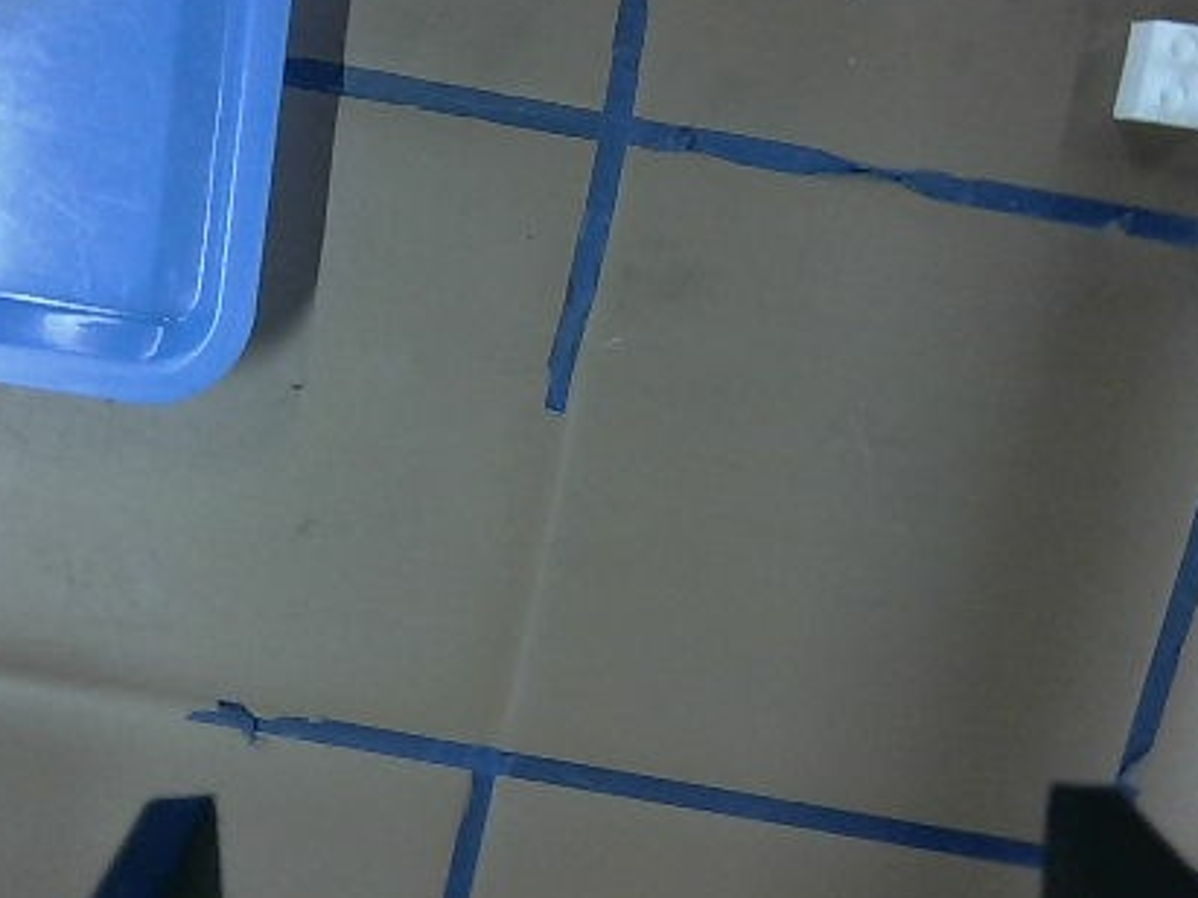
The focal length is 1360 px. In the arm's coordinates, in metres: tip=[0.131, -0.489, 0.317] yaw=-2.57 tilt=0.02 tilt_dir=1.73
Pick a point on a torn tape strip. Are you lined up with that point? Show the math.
Torn tape strip: pixel (470, 835)
Going straight down, the gripper lands at: (567, 379)
Offset right in the image ≈ -0.039 m
Offset up in the image ≈ -0.177 m
Image right, in the arm's axes = (cos(yaw), sin(yaw)) = (cos(-2.57), sin(-2.57)) = (-0.841, -0.541)
Image up, in the arm's axes = (-sin(yaw), cos(yaw)) = (0.541, -0.841)
Move = offset right * image right + offset up * image up = -0.039 * (-0.841, -0.541) + (-0.177) * (0.541, -0.841) = (-0.063, 0.170) m
New position = tip + move = (0.131, -0.489) + (-0.063, 0.170) = (0.068, -0.319) m
Length of the move = sqrt((-0.063)^2 + 0.170^2) = 0.181 m
Lined up (within 0.02 m)? 0.181 >= 0.02, so no
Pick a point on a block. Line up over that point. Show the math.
Block: pixel (1181, 77)
Going straight down, the gripper lands at: (567, 379)
Offset right in the image ≈ 0.201 m
Offset up in the image ≈ 0.100 m
Image right, in the arm's axes = (cos(yaw), sin(yaw)) = (cos(-2.57), sin(-2.57)) = (-0.841, -0.541)
Image up, in the arm's axes = (-sin(yaw), cos(yaw)) = (0.541, -0.841)
Move = offset right * image right + offset up * image up = 0.201 * (-0.841, -0.541) + 0.100 * (0.541, -0.841) = (-0.115, -0.193) m
New position = tip + move = (0.131, -0.489) + (-0.115, -0.193) = (0.016, -0.682) m
Length of the move = sqrt((-0.115)^2 + (-0.193)^2) = 0.225 m
Lined up already (within 0.02 m)? 0.225 >= 0.02, so no
